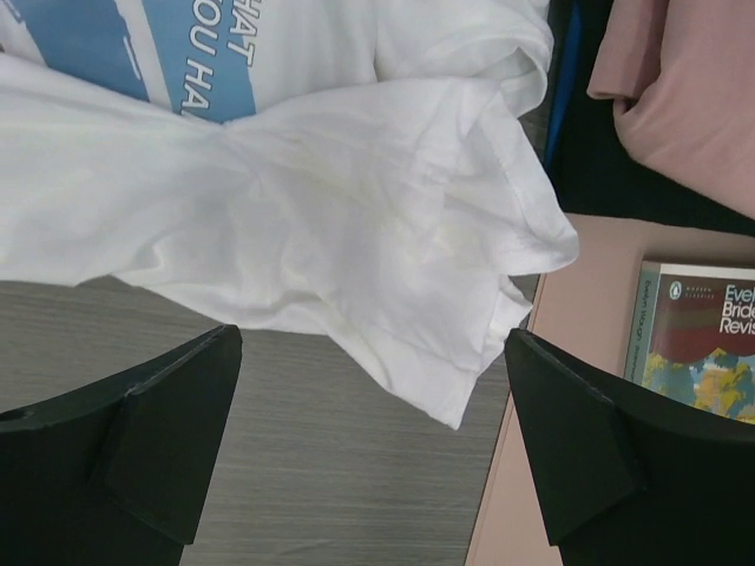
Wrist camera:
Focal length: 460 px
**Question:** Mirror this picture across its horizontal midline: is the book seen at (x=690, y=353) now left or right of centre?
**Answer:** Right.

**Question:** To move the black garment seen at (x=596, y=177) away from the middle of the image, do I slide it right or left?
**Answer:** Right.

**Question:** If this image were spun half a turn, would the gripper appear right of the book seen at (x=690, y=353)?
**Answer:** Yes.

